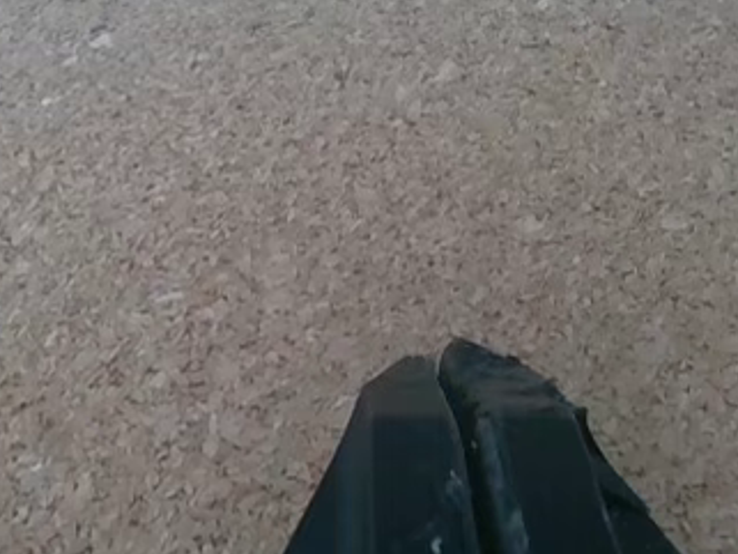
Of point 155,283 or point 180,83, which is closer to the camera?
point 155,283

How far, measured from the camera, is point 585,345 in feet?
0.359

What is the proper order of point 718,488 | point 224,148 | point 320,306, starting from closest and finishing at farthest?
point 718,488 < point 320,306 < point 224,148

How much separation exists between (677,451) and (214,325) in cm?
5.8

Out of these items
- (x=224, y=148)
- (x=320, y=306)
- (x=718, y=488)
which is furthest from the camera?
(x=224, y=148)

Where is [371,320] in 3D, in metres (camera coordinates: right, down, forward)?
(0.000, 0.006, 0.115)

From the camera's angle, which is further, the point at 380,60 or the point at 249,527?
the point at 380,60

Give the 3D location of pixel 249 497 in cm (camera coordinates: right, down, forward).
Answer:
(-1.3, 2.5, 10.0)

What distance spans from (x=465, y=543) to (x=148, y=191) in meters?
0.086

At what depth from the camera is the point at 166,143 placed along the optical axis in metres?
0.140

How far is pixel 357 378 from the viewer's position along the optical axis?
4.30 inches

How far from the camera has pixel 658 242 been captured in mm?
119

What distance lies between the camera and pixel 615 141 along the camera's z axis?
0.433 feet

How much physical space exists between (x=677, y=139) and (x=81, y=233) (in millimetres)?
87

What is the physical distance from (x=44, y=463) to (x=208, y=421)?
20 mm

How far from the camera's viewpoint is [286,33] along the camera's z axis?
0.156 metres

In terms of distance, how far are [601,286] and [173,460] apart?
5.7cm

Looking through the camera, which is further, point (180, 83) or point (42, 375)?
point (180, 83)

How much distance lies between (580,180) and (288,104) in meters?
0.047

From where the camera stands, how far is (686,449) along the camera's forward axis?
0.099 meters

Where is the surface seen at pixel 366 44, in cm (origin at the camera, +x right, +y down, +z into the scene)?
(0.0, -3.9, 15.2)

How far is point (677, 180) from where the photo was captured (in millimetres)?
126

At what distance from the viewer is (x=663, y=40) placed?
146 mm
